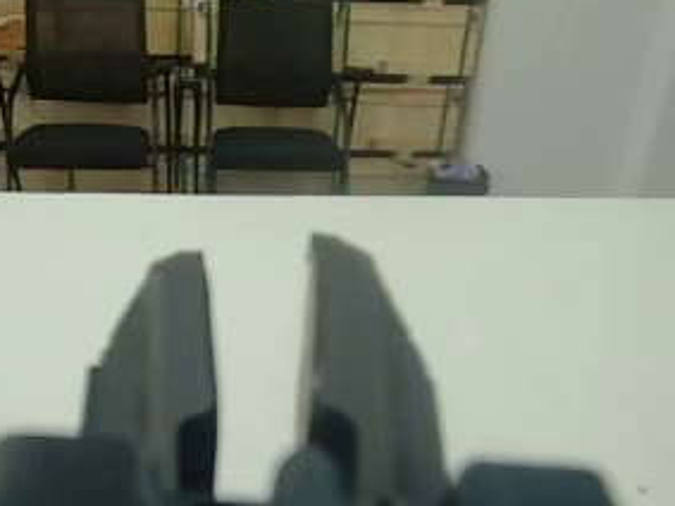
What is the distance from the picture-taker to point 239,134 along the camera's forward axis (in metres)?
2.486

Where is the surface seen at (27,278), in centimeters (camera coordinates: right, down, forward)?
(-19.7, 1.5, 43.0)

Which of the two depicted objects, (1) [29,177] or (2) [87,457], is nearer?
(2) [87,457]

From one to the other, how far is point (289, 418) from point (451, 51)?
2827 millimetres

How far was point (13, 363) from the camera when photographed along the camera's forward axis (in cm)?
33.0

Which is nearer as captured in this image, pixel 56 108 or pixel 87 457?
pixel 87 457

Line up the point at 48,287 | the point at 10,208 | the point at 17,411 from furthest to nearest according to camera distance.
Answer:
the point at 10,208 → the point at 48,287 → the point at 17,411

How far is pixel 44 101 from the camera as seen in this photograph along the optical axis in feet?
8.109

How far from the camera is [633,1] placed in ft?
8.035

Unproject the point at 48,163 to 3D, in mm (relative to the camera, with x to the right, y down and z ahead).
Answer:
(-938, -295, 2236)

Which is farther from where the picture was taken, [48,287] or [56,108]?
[56,108]

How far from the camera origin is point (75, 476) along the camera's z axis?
0.187 ft

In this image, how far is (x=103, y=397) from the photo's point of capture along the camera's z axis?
0.270 ft

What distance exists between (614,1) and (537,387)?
2.432m

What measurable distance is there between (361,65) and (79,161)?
1.215 metres

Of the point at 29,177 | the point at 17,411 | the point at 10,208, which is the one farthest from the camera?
the point at 29,177

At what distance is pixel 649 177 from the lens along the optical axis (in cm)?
244.1

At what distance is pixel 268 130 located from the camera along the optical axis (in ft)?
8.229

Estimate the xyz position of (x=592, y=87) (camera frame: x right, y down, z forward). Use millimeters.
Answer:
(860, -557, 2592)

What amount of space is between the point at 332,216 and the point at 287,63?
210.1 cm

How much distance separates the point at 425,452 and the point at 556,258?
49.4 cm

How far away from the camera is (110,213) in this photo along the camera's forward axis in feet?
1.838

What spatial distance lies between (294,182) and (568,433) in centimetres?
221.4
